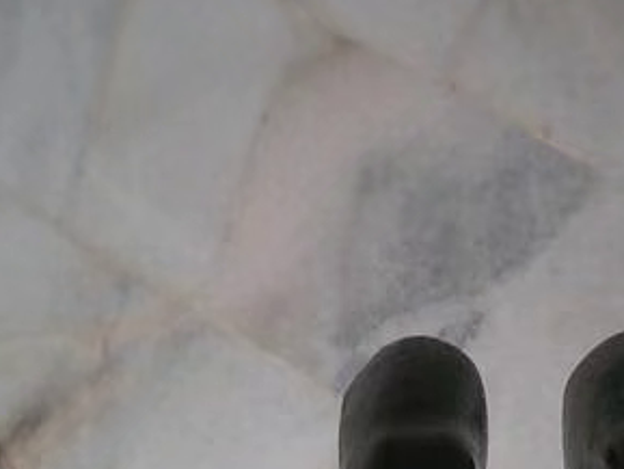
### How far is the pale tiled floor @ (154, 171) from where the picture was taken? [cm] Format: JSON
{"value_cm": 71.3}

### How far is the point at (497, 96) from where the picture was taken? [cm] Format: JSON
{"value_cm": 61.0}

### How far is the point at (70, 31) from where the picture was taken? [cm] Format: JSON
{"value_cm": 73.8}

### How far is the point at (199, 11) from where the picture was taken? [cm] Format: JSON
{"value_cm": 69.2}

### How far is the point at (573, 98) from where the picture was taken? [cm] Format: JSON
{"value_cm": 59.1}

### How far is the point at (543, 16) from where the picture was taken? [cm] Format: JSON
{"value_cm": 59.7}

